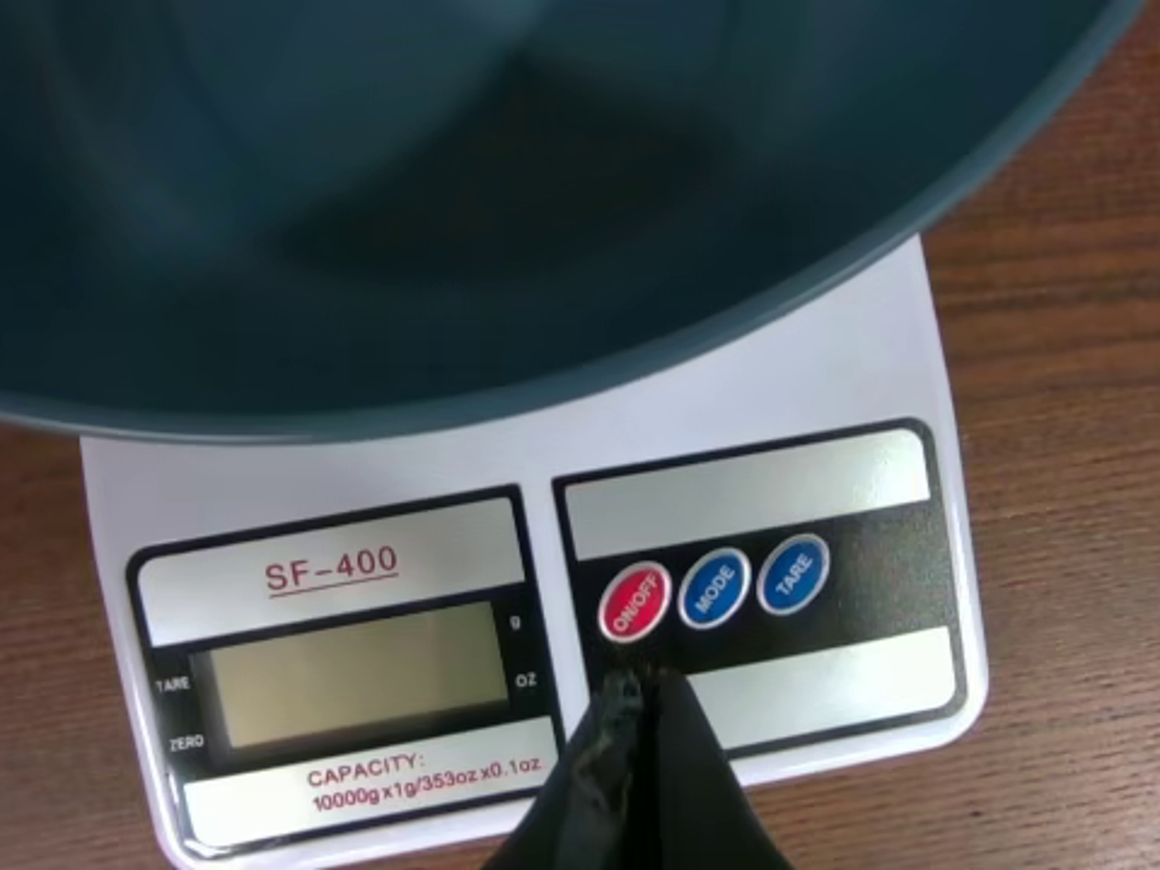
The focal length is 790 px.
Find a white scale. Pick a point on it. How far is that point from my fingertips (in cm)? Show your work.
Where the fingertips would meet: at (653, 714), depth ≈ 9.5 cm
White scale: at (383, 595), depth ≈ 13.7 cm
Forward = object depth − fingertip depth = 13.7 − 9.5 = 4.2 cm
Right of the fingertips ≈ -4.8 cm
Down from the fingertips ≈ -0.6 cm
Distance = √(forward² + right² + down²) = √(4.2² + (-4.8)² + (-0.6)²) = 6.4 cm
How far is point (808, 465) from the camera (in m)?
0.141
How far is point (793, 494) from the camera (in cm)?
14.1
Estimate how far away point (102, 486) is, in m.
0.133
